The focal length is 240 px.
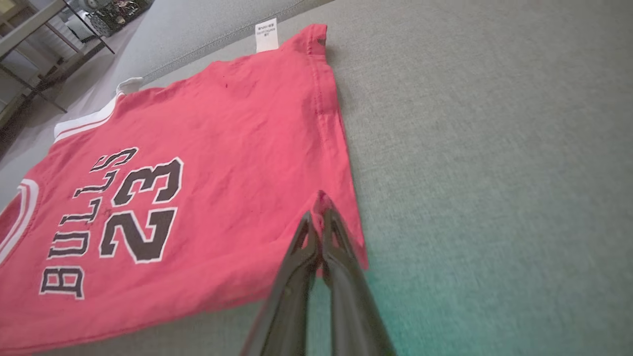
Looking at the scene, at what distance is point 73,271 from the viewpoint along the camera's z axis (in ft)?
0.652

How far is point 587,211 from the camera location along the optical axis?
117 mm

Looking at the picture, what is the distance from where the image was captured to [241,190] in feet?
0.583

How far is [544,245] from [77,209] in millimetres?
372

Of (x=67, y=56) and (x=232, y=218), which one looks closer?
(x=232, y=218)

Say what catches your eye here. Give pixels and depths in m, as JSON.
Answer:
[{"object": "garment", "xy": [208, 163], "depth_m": 0.199}]

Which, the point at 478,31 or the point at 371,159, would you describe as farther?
the point at 478,31

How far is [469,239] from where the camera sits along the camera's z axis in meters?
0.130

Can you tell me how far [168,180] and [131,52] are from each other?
564mm

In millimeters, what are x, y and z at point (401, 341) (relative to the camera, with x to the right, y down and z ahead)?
(42, 71, 119)

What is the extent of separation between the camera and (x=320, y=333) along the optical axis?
0.129 metres

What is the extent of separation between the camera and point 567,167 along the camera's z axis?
12.9cm

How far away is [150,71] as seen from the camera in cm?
51.2

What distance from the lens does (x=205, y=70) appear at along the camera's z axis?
271mm

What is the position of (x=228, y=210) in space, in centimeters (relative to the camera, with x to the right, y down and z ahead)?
(-6.3, 0.9, 17.3)

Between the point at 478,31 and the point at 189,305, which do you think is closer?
the point at 189,305

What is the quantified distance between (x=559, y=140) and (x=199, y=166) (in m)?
0.248

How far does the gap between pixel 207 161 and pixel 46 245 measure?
7.51 inches
